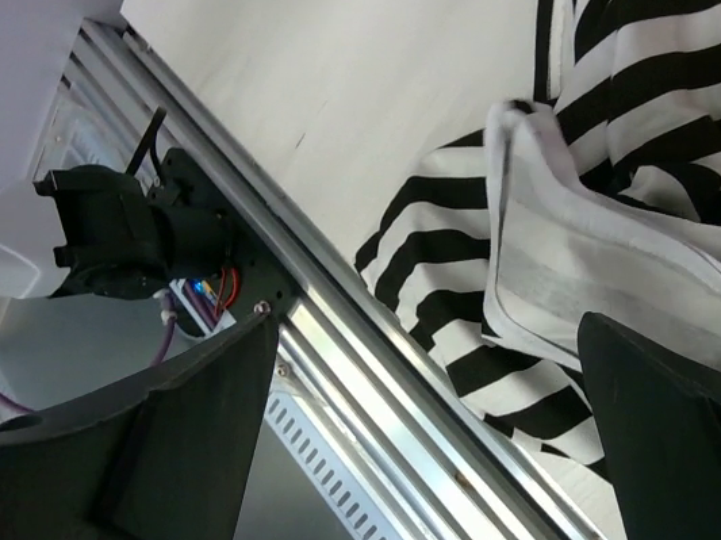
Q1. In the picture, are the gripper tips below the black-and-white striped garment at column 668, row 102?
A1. yes

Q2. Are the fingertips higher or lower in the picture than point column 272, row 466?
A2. higher

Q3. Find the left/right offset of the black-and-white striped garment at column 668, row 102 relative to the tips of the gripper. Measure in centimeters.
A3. right by 11.8

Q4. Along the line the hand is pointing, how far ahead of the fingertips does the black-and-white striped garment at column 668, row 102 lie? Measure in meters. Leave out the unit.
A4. 0.143

